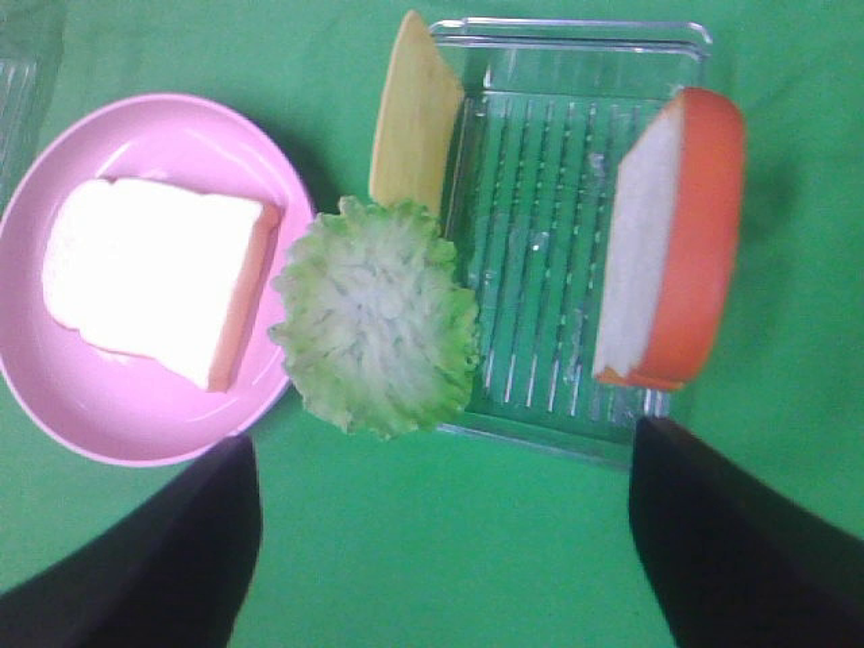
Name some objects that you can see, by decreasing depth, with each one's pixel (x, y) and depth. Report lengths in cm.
clear plastic container: [30, 31], 46.8 cm
pink plate: [101, 407], 39.6 cm
white bread slice: [168, 274], 37.9 cm
clear plastic container: [551, 110], 36.6 cm
yellow cheese slice: [421, 100], 32.9 cm
green lettuce: [378, 334], 31.0 cm
white bread slice: [671, 249], 21.2 cm

